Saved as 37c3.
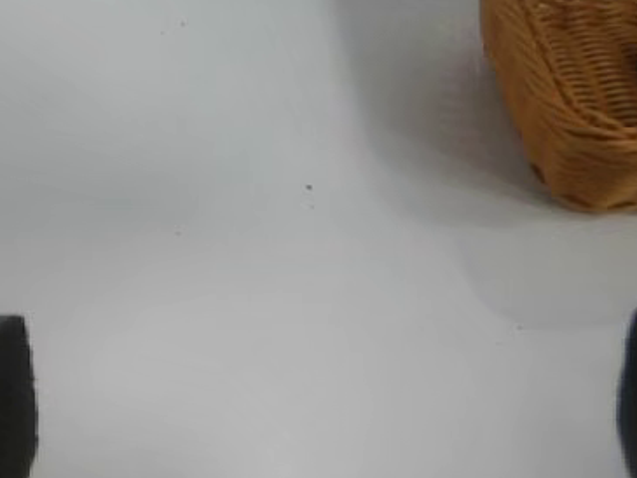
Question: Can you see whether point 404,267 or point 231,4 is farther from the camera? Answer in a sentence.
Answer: Checking point 404,267 against point 231,4, the farther from the camera turns out to be point 231,4.

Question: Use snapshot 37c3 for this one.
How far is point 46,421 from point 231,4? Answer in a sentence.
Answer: A straight line from point 46,421 to point 231,4 would be 27.2 centimetres long.

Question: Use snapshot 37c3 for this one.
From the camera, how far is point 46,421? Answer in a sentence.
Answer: Point 46,421 lies at roughly 36.6 centimetres from the camera.

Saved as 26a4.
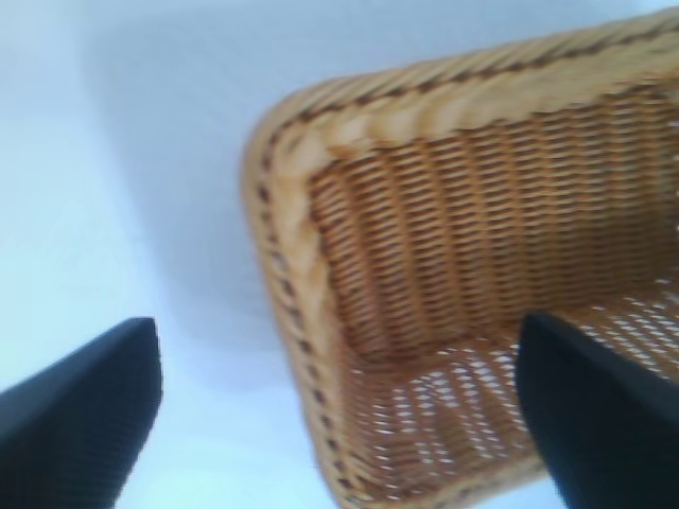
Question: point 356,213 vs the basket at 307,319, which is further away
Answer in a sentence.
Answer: Comparing the basket at 307,319 and point 356,213, the more distant object is point 356,213.

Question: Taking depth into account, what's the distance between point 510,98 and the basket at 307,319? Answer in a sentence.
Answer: Between point 510,98 and the basket at 307,319, the distance is 11.7 centimetres.

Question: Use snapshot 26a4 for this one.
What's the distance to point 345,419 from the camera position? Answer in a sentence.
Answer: Relative to the camera, point 345,419 sits at a depth of 24.3 centimetres.

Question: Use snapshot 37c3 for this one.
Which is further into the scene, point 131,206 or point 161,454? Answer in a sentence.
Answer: Looking at point 131,206 and point 161,454, the one further back is point 131,206.

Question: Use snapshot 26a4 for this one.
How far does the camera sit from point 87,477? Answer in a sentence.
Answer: Relative to the camera, point 87,477 sits at a depth of 9.2 centimetres.

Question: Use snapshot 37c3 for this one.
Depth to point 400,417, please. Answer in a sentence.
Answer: From the lens, point 400,417 is about 37.4 centimetres away.

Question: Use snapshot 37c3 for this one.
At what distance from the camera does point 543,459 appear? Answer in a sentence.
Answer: The distance between the lens and point 543,459 is 36.7 centimetres.

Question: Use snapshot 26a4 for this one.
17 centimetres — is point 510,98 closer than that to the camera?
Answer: nope

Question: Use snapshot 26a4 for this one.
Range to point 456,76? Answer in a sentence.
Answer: The camera is separated from point 456,76 by 21.1 centimetres.

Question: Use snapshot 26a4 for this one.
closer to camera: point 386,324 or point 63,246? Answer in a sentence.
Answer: Between point 386,324 and point 63,246, the one that comes first in depth is point 63,246.

